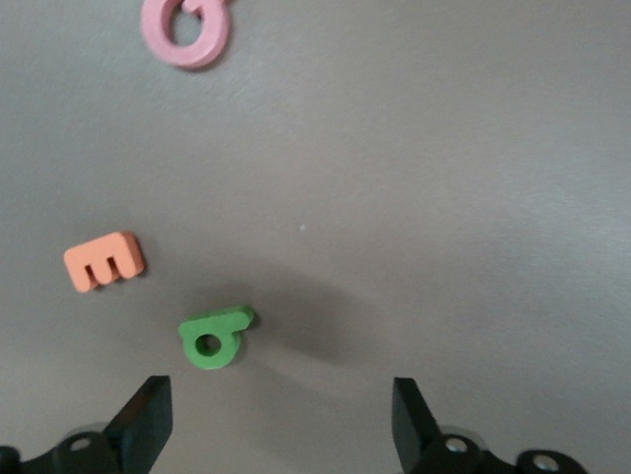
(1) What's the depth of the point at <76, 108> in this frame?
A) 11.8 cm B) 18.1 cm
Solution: B)
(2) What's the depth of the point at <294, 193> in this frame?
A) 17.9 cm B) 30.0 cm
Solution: A)
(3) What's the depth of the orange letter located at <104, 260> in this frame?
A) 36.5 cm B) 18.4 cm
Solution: B)
